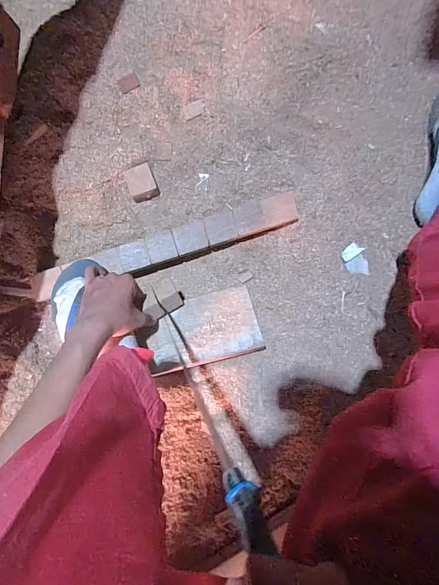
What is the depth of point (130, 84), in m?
0.70
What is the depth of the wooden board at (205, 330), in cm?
60.0
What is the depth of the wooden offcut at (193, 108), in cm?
67.7
